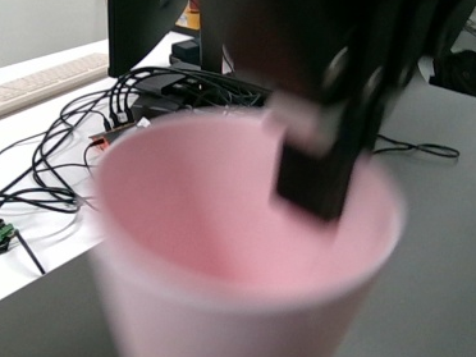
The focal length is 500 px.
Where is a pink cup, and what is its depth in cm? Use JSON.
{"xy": [253, 305], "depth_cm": 12.3}
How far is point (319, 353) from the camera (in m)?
0.145
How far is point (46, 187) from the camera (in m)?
0.732
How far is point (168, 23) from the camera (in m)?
0.865
